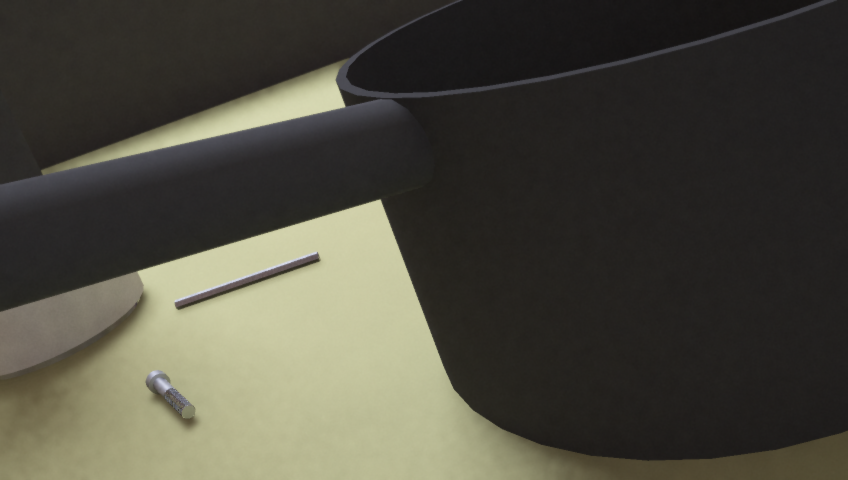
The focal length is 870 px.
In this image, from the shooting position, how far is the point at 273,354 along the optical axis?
12.41 inches

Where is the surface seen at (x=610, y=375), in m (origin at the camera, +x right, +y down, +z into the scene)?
(0.042, 0.031, 0.197)

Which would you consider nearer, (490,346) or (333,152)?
(333,152)

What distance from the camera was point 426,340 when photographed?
290 mm

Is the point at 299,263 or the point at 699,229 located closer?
the point at 699,229

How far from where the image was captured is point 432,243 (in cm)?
21.3

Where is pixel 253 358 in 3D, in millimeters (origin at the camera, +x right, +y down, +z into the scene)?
(-62, 43, 317)

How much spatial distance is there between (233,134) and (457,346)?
88mm

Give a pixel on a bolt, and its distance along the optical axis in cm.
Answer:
[169, 393], 29.8 cm

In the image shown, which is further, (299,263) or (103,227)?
(299,263)

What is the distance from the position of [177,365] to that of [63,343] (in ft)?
0.224

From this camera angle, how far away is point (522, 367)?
21.1 centimetres

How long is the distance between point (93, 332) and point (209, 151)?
0.235 metres

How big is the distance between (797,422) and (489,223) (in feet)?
0.266

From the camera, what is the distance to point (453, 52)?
0.996ft

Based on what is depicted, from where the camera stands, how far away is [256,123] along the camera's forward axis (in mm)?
711

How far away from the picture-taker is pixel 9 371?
1.195 feet

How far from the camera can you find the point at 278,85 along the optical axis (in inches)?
33.47
